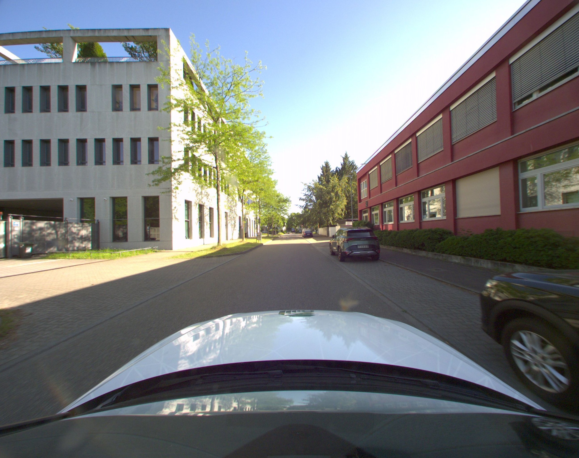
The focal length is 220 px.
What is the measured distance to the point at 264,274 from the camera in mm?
7572

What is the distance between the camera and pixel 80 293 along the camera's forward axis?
550 cm

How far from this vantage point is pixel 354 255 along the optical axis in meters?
10.1

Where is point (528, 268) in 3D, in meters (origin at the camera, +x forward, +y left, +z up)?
(2.55, -2.76, -0.47)

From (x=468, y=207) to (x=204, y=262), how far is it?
13.1m

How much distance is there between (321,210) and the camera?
39666 millimetres

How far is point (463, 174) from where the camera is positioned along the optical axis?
33.0 ft

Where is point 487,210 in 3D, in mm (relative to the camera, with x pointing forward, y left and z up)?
(9261, -8279, 725)

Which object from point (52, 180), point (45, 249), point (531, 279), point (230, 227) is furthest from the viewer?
point (230, 227)

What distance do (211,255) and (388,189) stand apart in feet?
49.5

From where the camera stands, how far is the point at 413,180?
14.2 m

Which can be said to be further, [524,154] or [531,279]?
[524,154]

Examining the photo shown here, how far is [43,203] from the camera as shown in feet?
68.1

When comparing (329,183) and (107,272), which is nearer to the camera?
(107,272)

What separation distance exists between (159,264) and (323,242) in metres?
18.2

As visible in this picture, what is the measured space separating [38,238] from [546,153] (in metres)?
25.7

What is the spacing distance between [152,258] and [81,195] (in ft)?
39.3

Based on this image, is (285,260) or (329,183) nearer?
(285,260)

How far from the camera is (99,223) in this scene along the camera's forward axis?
18.1 meters

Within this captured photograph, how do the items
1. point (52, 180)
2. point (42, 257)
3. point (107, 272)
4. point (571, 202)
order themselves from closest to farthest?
point (571, 202) → point (107, 272) → point (42, 257) → point (52, 180)

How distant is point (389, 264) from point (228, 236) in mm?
28599

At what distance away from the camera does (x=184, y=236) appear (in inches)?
794

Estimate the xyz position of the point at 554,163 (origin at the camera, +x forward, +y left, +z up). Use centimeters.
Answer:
(686, -826, 199)
